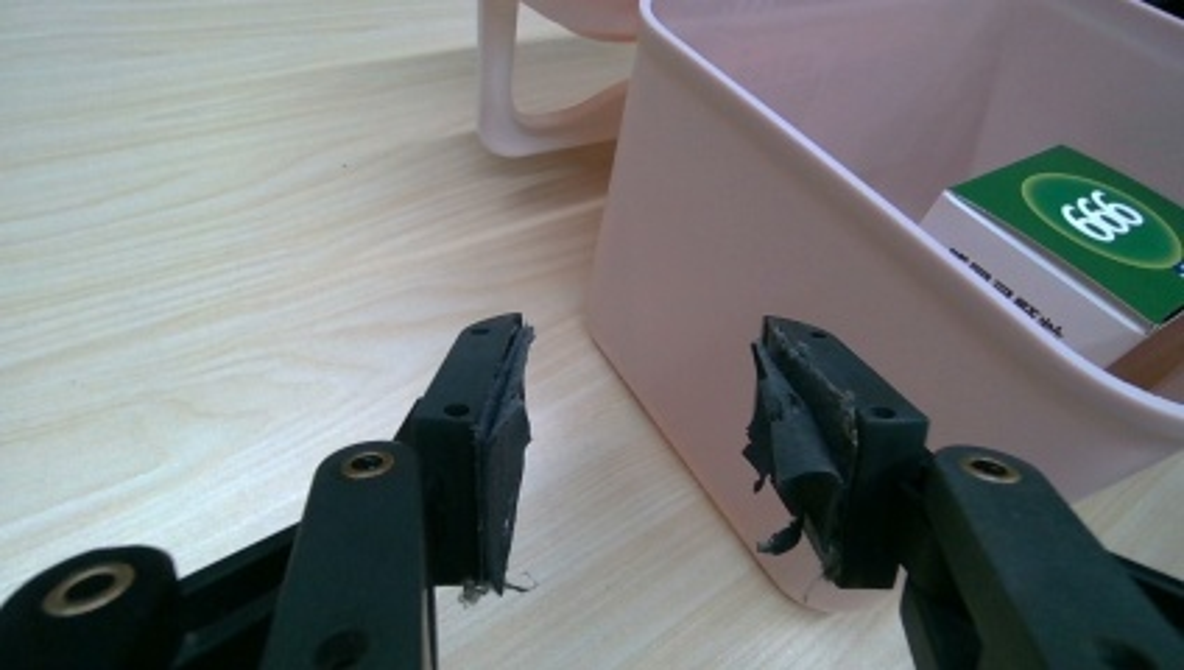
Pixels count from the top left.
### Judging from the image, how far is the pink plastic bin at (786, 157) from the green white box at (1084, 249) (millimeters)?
I get 142 mm.

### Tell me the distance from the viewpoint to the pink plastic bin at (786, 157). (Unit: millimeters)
Its depth is about 129 mm.

